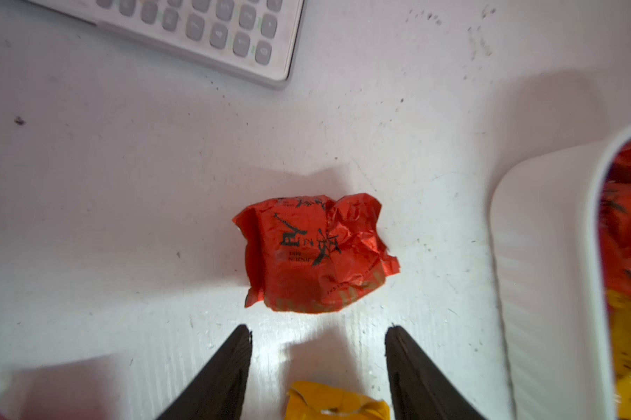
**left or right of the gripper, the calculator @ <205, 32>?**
Left.

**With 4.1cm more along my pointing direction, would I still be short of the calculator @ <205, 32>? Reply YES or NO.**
YES

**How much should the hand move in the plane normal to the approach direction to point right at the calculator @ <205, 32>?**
Left: 5.8cm; up: 10.9cm.

